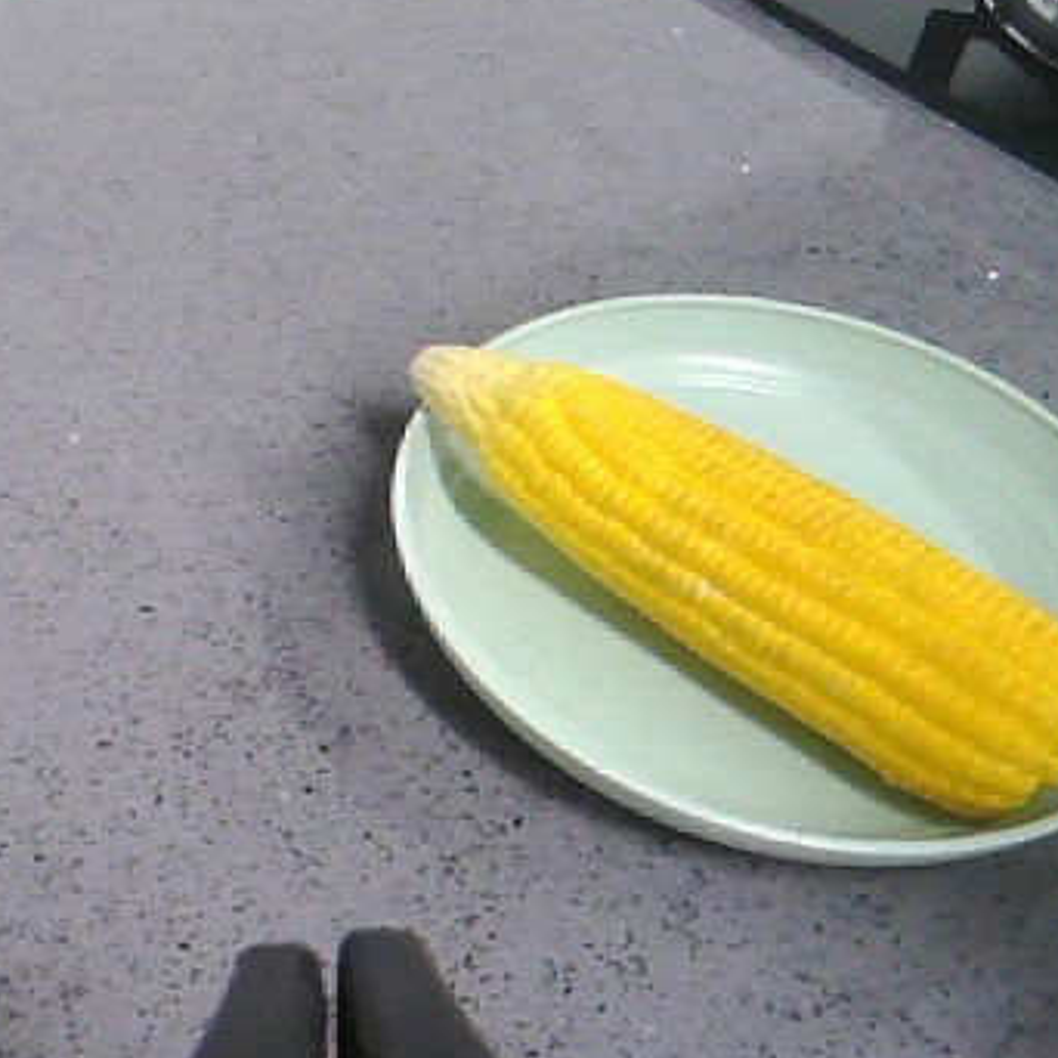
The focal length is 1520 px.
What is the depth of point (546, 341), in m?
0.43
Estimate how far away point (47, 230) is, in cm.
49.5
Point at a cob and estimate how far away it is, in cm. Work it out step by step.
Location: (799, 589)
Opposite edges: (693, 651), (803, 475)
Span in the image = sqrt((803 - 693)^2 + (651 - 475)^2) = 208 px
Physical span ≈ 4.8 cm
Depth = focal length * physical span / span in the image = 1520 * 4.8 / 208 = 35.1 cm
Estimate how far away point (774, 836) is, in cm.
31.7
